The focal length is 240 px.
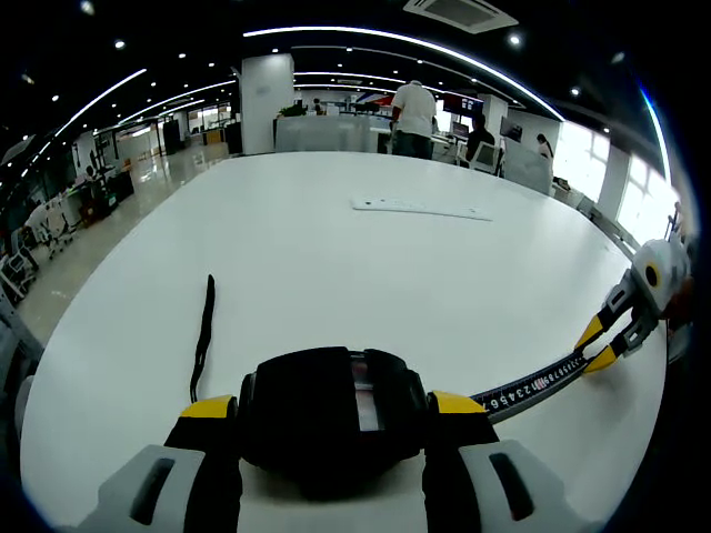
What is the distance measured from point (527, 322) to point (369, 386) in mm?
241

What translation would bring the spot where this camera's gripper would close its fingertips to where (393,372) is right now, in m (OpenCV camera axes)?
(0.016, -0.025, -0.033)

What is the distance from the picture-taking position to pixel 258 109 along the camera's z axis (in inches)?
153.73

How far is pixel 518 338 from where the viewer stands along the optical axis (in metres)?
0.188

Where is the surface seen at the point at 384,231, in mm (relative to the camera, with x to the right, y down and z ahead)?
(61, -72, 326)

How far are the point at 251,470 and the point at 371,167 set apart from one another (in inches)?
28.33

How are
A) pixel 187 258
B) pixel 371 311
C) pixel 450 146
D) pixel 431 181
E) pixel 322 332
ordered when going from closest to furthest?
1. pixel 322 332
2. pixel 371 311
3. pixel 187 258
4. pixel 431 181
5. pixel 450 146

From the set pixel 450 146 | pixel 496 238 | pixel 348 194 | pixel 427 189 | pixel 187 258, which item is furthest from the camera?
pixel 450 146

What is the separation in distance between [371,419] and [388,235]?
0.282 m

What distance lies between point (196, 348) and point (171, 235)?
23.8 cm

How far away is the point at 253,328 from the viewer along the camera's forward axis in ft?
0.615

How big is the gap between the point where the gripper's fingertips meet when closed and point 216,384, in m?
0.102

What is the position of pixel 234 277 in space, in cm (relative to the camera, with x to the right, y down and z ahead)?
(-11.5, -0.6, 23.5)

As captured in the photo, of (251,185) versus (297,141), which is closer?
(251,185)

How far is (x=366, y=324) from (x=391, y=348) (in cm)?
3.0

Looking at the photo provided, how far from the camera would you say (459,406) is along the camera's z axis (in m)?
0.078

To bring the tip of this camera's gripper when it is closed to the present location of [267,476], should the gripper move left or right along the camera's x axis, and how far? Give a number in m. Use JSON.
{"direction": "left", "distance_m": 0.048}

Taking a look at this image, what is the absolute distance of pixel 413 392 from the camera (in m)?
0.081

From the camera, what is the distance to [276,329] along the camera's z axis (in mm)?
189

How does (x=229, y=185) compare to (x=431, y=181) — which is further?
(x=431, y=181)

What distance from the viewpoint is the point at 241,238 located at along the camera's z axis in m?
0.295

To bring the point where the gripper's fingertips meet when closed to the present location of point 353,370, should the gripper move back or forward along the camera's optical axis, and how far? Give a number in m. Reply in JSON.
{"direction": "back", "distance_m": 0.040}

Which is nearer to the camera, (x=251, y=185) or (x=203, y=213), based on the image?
(x=203, y=213)

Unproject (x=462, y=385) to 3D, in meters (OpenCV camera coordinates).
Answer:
(0.094, 0.080, 0.153)

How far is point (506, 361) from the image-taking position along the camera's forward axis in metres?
0.168

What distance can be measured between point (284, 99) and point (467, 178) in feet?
16.957

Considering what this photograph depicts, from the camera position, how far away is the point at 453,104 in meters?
4.099
